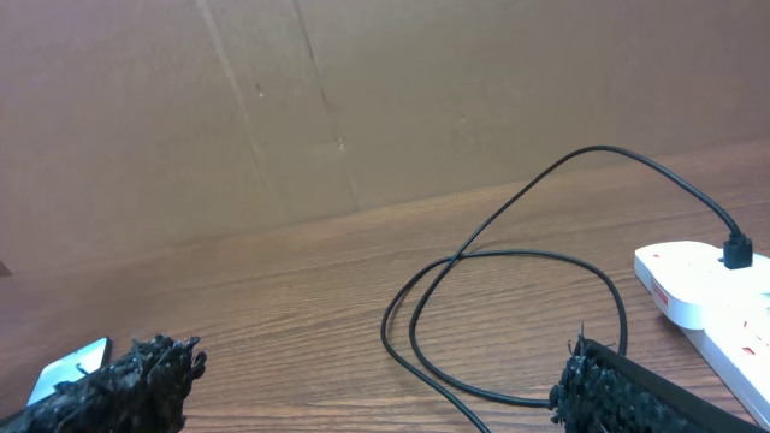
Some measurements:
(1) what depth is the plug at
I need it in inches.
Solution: 10
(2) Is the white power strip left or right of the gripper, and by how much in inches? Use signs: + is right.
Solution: +9
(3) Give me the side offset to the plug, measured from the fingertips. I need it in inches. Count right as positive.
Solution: +9
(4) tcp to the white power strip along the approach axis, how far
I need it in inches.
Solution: 6
